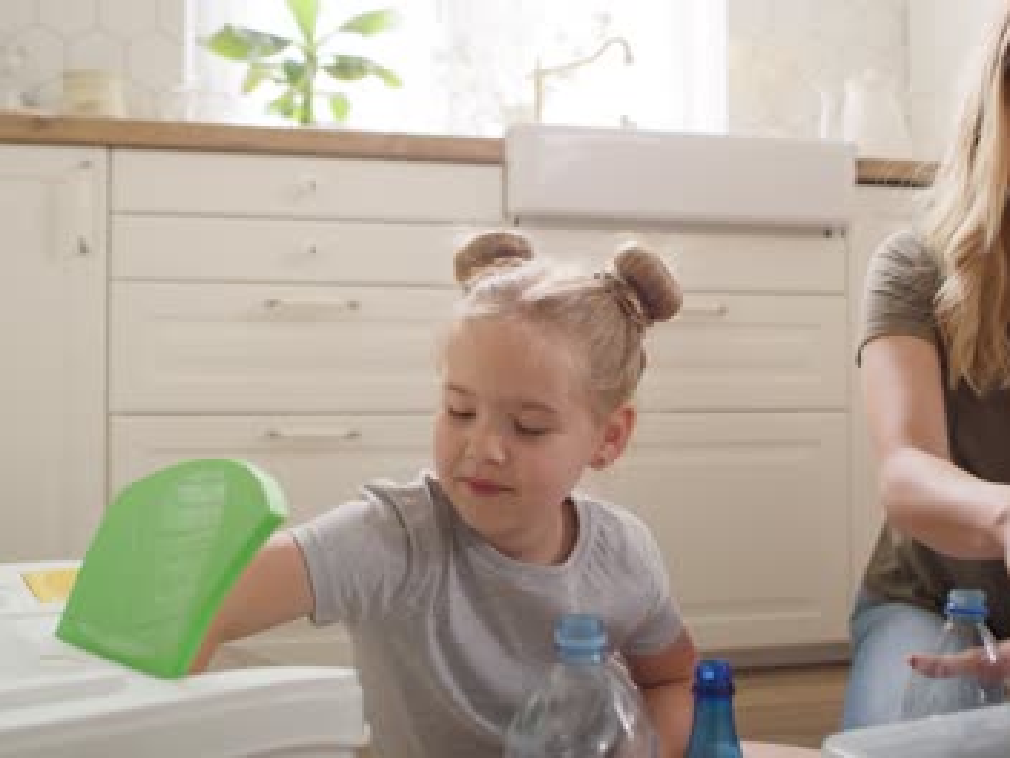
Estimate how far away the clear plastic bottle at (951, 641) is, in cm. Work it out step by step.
Endpoints: (953, 589), (953, 712)
True size ≈ 8.8 cm
Size in pixels = 712 - 589 = 123 px
Focal length ≈ 1240 px
Distance = focal length × true size / size in pixels = 1240 × 8.8 / 123 = 88.7 cm
